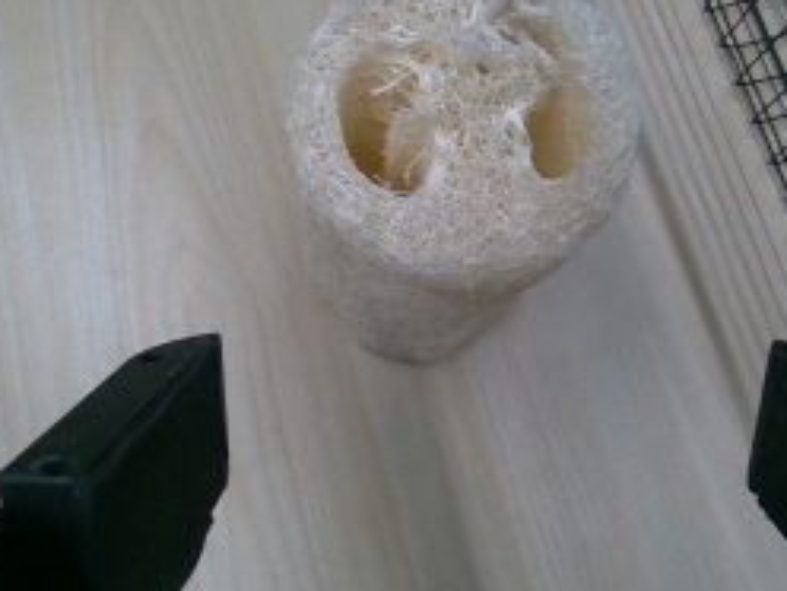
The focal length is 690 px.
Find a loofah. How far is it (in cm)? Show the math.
Location: (464, 125)
Edges: (339, 3), (557, 264)
Size in the image = sqrt((557 - 339)^2 + (264 - 3)^2) = 340 px
Physical size ≈ 5.9 cm
Distance from the camera = focal length * physical size / size in the image = 690 * 5.9 / 340 = 12.0 cm
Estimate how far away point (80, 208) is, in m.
0.189
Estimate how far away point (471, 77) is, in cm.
12.0
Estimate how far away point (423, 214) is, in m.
0.117
